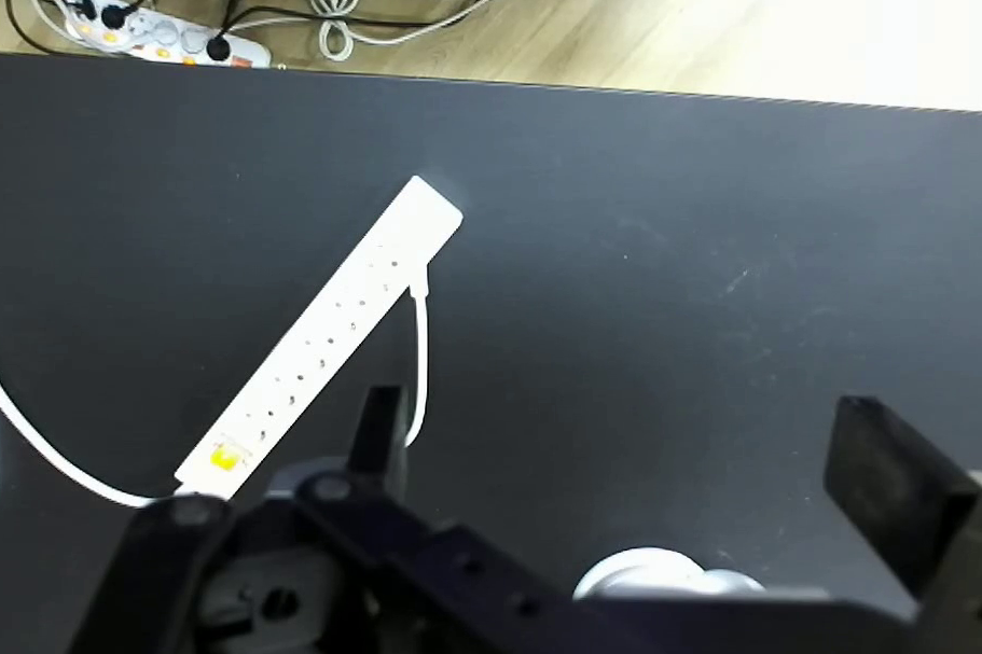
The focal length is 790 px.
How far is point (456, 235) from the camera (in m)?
0.627
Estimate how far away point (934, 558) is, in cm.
12.7
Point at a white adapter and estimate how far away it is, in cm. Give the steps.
Position in the image: (409, 234)
Edge pixels: (290, 328), (338, 367)
Apparent span = sqrt((338 - 290)^2 + (367 - 328)^2) = 62 px
True span ≈ 5.0 cm
Depth = focal length * true span / apparent span = 790 * 5.0 / 62 = 63.7 cm
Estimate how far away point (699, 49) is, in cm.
150.2
